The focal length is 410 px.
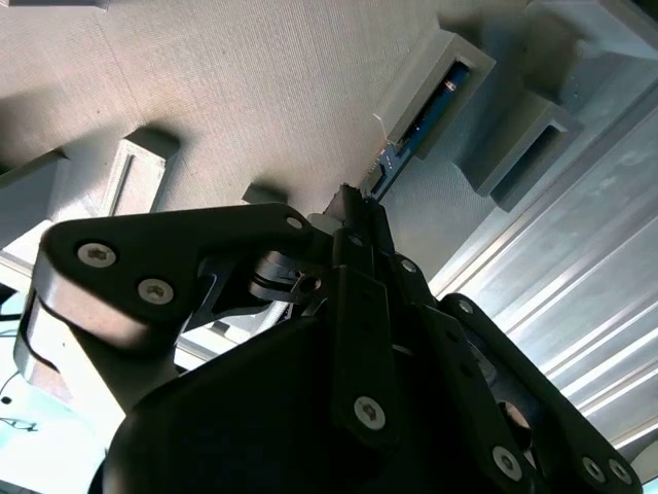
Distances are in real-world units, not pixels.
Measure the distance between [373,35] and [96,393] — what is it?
12.8cm

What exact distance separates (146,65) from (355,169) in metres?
0.084

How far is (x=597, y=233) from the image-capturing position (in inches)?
6.83

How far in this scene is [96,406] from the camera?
2.87 inches

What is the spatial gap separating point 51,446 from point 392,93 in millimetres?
1989

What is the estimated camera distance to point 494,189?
140 mm

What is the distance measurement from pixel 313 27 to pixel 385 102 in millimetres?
35

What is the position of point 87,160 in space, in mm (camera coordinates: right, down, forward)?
(-97, -34, 163)

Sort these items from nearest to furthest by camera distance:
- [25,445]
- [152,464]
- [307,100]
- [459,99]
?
[152,464] → [459,99] → [307,100] → [25,445]

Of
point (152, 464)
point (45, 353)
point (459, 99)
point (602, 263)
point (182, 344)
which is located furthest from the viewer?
point (182, 344)

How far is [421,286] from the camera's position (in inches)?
4.84

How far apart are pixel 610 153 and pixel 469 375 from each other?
122 mm

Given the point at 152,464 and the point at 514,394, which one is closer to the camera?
the point at 152,464

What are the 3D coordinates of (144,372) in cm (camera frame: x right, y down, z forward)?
(-3.3, 2.3, 7.4)

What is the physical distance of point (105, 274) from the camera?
0.074 metres

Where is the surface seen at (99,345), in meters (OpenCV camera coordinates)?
(-0.042, 0.018, 0.074)

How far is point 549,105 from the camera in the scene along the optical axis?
121 mm

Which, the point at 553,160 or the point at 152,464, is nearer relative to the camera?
the point at 152,464

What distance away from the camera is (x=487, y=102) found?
5.64 inches

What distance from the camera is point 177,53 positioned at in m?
0.140

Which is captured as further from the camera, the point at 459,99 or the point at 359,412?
the point at 459,99

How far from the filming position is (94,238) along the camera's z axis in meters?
0.080

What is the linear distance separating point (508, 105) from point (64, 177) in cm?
17.6
